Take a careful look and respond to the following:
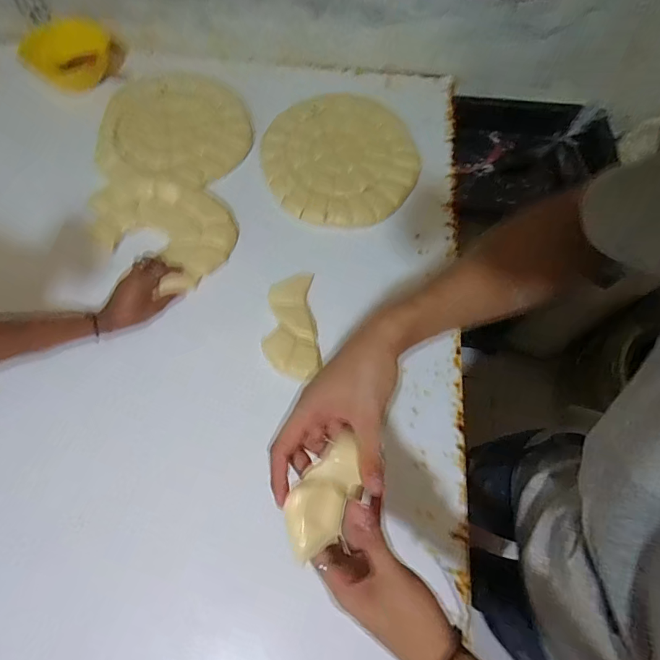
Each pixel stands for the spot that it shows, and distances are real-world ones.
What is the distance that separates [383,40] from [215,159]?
1.358ft

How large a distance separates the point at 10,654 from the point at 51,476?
0.207 metres

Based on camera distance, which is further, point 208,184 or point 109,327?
point 208,184

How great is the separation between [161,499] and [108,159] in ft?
1.899

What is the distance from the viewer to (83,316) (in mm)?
573

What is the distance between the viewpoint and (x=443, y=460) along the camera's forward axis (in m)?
0.576

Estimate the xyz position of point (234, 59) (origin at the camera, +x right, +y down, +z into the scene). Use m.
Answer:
(-0.215, -0.608, 0.917)

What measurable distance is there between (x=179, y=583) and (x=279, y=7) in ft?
3.256

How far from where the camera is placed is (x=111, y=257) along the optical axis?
0.676 m

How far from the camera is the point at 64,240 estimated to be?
0.746 metres

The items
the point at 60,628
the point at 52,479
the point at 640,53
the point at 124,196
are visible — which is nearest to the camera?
the point at 60,628

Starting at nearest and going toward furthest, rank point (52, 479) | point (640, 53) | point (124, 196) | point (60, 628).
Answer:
1. point (60, 628)
2. point (52, 479)
3. point (124, 196)
4. point (640, 53)

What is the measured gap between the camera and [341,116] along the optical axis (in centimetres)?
77.5

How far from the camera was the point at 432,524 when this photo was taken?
1.768 feet

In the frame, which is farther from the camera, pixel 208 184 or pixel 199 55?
pixel 199 55

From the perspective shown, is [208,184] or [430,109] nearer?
[208,184]

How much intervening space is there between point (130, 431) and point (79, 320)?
22.4 centimetres

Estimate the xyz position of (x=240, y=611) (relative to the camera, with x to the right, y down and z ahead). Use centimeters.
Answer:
(-12.6, 39.4, 59.7)

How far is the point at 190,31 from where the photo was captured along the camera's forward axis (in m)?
0.878

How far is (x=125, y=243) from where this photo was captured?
673mm

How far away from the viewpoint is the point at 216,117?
2.555 feet

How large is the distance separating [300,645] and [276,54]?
106.2 cm

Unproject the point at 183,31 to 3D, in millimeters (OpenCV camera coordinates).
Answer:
(-319, -648, 880)
